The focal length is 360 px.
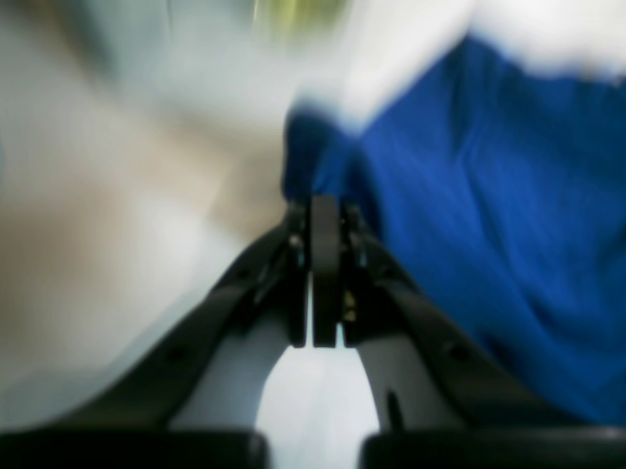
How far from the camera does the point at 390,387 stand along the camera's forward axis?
0.076 meters

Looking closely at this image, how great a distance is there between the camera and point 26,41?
0.310m

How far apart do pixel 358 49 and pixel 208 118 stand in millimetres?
176

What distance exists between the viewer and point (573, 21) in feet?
1.416

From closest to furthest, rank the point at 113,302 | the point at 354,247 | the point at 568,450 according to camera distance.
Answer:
the point at 568,450, the point at 354,247, the point at 113,302

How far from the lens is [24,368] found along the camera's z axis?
0.212m

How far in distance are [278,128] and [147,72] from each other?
0.126 m

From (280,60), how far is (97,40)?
161mm

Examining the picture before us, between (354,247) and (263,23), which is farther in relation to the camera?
(263,23)

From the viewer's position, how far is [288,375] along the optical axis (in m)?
0.229

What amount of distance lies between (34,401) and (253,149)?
0.224m

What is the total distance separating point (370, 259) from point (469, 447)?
5.2 centimetres

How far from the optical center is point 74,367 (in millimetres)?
215

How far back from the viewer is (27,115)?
28.2cm

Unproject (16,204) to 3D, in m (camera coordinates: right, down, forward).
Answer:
(-0.211, -0.021, 0.254)

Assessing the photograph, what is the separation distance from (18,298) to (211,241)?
0.125 meters

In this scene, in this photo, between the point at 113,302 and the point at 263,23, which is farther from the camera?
the point at 263,23

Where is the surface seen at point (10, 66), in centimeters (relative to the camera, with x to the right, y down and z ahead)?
(-25.2, -14.0, 29.7)

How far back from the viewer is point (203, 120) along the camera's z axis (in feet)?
1.002

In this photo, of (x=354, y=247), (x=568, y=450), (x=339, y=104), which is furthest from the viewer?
(x=339, y=104)

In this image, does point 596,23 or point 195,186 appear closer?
point 195,186

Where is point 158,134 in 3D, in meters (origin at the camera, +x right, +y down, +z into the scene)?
(-0.126, -0.082, 0.293)

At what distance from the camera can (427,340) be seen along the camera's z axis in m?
0.064
